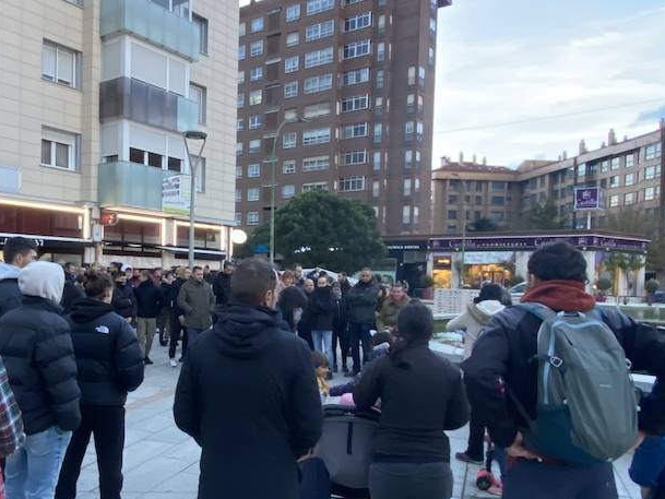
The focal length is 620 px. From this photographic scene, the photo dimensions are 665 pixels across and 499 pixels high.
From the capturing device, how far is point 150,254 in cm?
2323

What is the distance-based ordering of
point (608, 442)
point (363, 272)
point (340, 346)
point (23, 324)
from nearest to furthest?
point (608, 442) < point (23, 324) < point (363, 272) < point (340, 346)

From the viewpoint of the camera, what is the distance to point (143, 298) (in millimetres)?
11859

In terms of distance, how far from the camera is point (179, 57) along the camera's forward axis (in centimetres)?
2382

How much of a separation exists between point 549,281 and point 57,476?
10.4ft

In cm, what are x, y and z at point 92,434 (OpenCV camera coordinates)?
(-184, 141, 442)

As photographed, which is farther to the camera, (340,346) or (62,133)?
(62,133)

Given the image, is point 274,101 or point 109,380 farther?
point 274,101

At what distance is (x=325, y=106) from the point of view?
62.1 metres

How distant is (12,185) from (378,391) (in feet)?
59.2

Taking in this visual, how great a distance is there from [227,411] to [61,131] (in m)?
20.4

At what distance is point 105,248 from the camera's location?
70.1 feet

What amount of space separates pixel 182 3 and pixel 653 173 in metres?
71.4

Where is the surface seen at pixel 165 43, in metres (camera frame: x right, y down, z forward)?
(-6.33, -7.66, 22.67)

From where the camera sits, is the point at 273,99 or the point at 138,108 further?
the point at 273,99

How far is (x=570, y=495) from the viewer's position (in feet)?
8.49

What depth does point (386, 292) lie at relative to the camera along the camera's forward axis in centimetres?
968

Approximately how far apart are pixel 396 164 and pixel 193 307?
52601 millimetres

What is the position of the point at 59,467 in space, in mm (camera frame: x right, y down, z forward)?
(-1839, 1466, 3847)

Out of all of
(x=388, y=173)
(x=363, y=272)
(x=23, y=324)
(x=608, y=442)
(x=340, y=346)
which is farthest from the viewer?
(x=388, y=173)

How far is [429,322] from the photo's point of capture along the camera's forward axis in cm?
358

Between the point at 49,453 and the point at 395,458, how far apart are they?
210 cm

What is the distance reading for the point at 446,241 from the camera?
49459 mm
